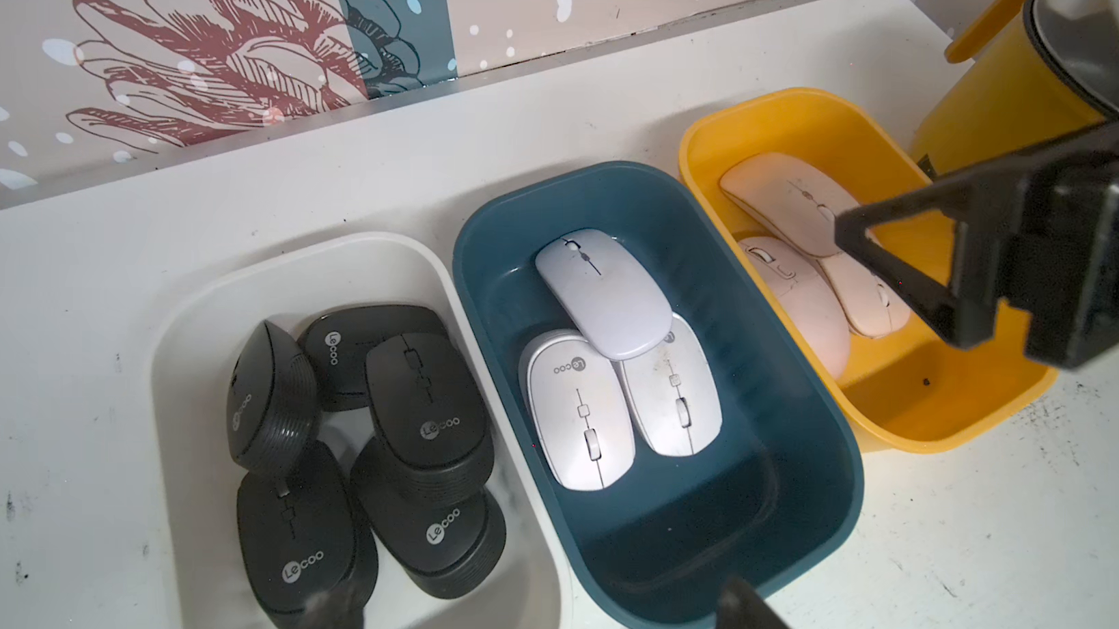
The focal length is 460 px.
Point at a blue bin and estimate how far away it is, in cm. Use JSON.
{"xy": [753, 507], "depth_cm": 28.6}
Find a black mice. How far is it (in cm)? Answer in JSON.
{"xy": [306, 539], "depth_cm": 23.8}
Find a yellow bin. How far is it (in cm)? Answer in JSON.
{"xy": [921, 393], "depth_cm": 32.8}
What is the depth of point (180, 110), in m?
0.380
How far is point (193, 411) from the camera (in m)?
0.253
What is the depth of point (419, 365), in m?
0.258
